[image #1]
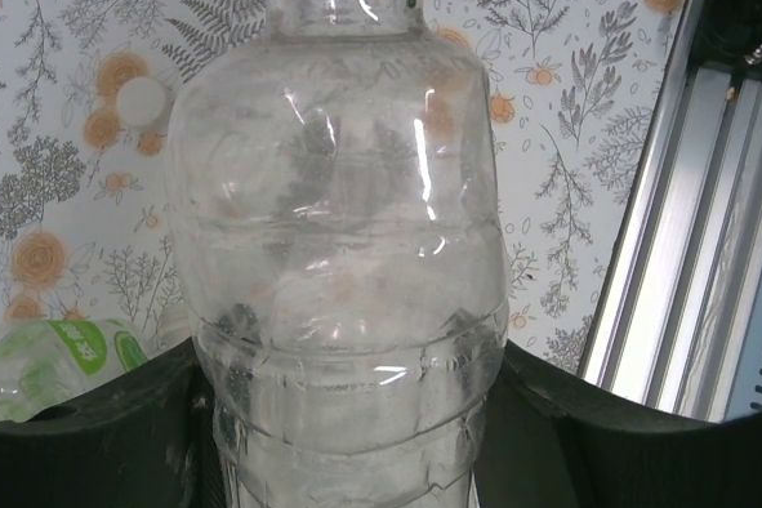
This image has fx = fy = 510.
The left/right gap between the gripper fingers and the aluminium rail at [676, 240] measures 21.4 centimetres to the right.
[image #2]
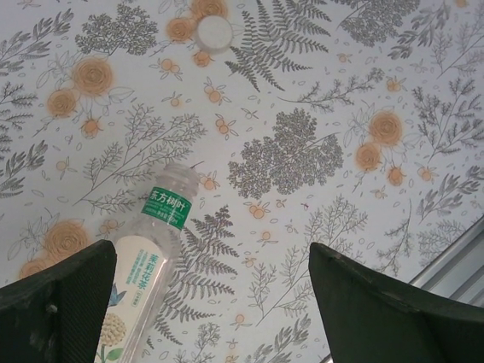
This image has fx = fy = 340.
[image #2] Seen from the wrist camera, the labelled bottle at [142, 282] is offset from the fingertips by 5.5 centimetres to the left.
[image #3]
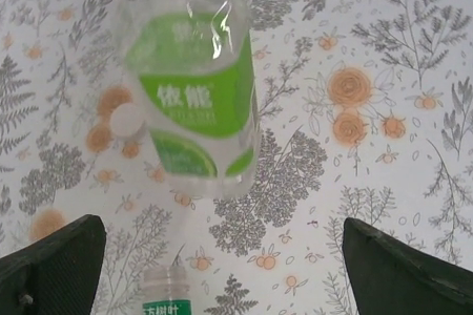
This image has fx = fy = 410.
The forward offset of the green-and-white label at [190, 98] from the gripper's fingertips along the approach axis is 7.2 centimetres.
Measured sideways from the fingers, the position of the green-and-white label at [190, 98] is 1.5 centimetres to the left.
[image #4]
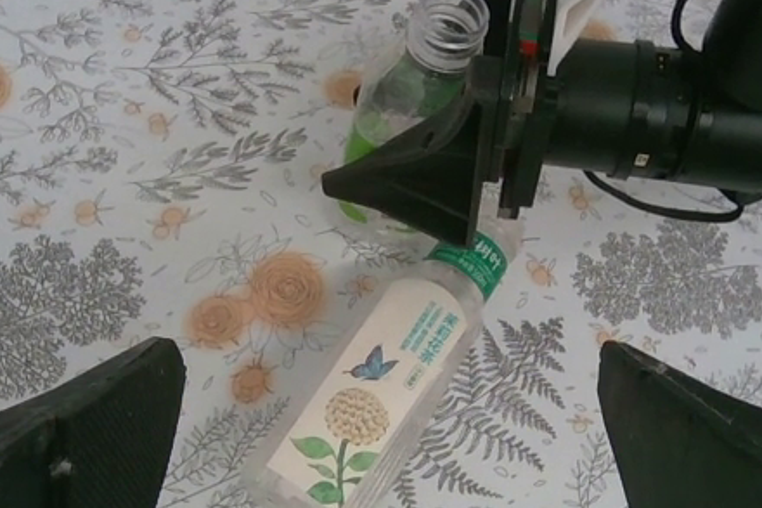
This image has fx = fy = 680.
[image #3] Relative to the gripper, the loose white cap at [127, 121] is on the left.
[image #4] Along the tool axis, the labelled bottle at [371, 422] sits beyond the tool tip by 6.1 centimetres.
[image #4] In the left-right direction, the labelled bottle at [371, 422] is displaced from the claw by 0.6 centimetres to the left.
